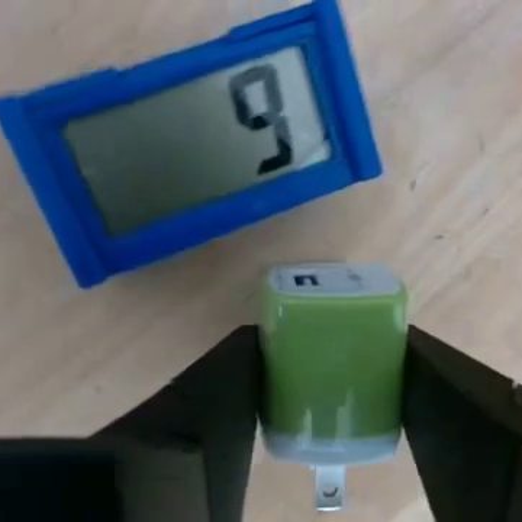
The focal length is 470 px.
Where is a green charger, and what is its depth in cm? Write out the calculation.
Location: (332, 325)
Endpoints: (266, 387), (402, 387)
Apparent size = 402 - 266 = 136 px
True size ≈ 2.7 cm
Depth = focal length × true size / apparent size = 470 × 2.7 / 136 = 9.3 cm
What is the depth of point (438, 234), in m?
0.12
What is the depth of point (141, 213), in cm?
8.9
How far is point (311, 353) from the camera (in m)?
0.09
